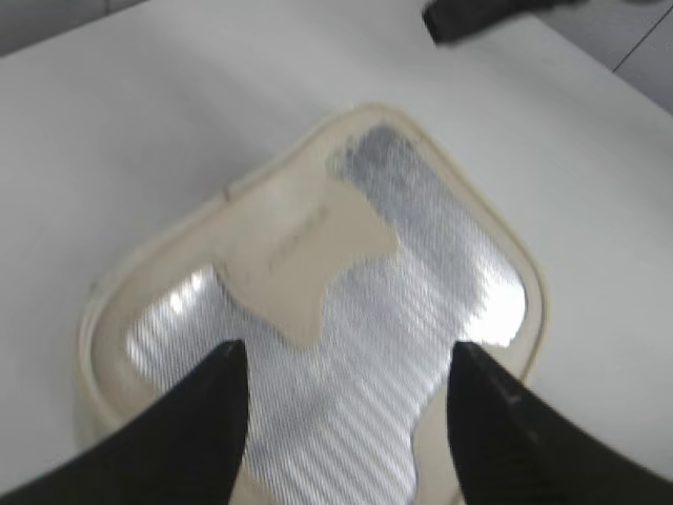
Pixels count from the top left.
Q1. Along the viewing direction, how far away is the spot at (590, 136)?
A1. Approximately 57.6 cm

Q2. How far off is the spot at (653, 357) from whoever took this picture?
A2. Approximately 43.1 cm

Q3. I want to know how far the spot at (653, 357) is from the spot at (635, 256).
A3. Approximately 10.3 cm

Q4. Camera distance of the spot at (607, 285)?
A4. Approximately 45.9 cm

